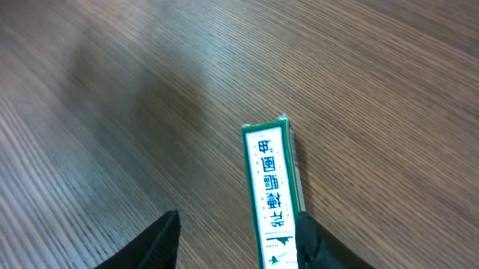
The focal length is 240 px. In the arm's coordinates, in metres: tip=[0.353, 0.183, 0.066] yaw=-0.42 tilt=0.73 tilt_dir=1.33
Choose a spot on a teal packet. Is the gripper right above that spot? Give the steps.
Teal packet: at (273, 178)
Going straight down, the gripper lands at: (251, 216)
Error right in the picture: about 0.014 m
Error up in the picture: about 0.022 m
Picture right, in the arm's axes = (cos(yaw), sin(yaw)) = (cos(-0.42), sin(-0.42)) = (0.913, -0.408)
Picture up, in the arm's axes = (-sin(yaw), cos(yaw)) = (0.408, 0.913)
Move = error right * picture right + error up * picture up = 0.014 * (0.913, -0.408) + 0.022 * (0.408, 0.913) = (0.022, 0.014) m
New position = tip + move = (0.353, 0.183) + (0.022, 0.014) = (0.375, 0.197) m
Length of the move = sqrt(0.022^2 + 0.014^2) = 0.026 m
Lined up (within 0.02 m)? 0.026 >= 0.02, so no
